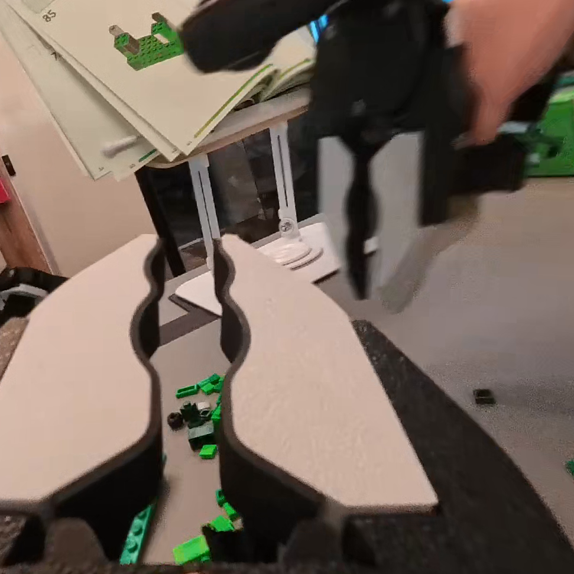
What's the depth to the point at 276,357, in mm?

Approx. 88 millimeters

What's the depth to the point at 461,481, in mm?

Approx. 73 millimeters

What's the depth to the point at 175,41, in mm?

Approx. 343 millimeters

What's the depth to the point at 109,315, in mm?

Approx. 90 millimeters

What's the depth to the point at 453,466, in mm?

Approx. 75 millimeters

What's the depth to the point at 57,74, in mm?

Approx. 320 millimeters

